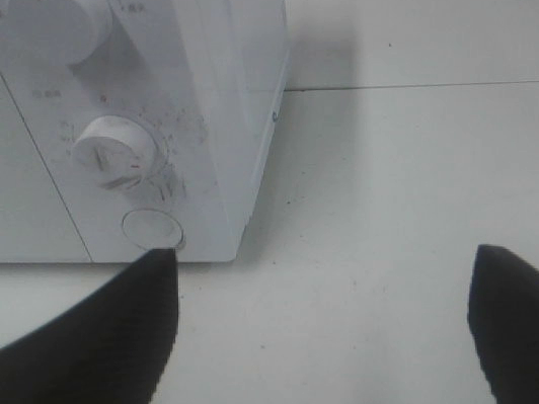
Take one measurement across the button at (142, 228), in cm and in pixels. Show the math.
Physical size ≈ 3.6 cm
Edge pixels: (122, 228), (181, 228)
Size in pixels = 181 - 122 = 59 px
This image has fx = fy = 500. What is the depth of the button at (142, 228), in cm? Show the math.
Depth = focal length × physical size / size in pixels = 500 × 3.6 / 59 = 30.5 cm
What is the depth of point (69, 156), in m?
0.273
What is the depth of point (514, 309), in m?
0.098
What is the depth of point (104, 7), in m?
0.217
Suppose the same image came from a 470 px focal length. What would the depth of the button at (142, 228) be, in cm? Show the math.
Depth = focal length × physical size / size in pixels = 470 × 3.6 / 59 = 28.7 cm
